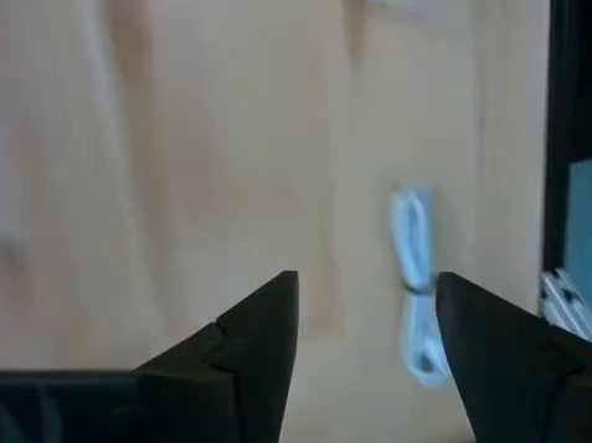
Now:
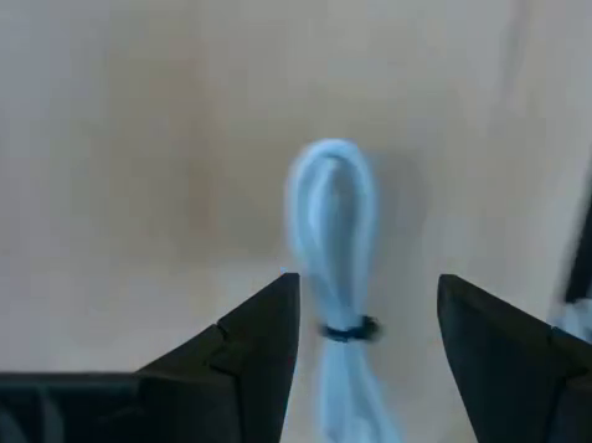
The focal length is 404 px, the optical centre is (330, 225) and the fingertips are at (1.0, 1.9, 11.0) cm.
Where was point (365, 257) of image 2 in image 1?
[426, 250]
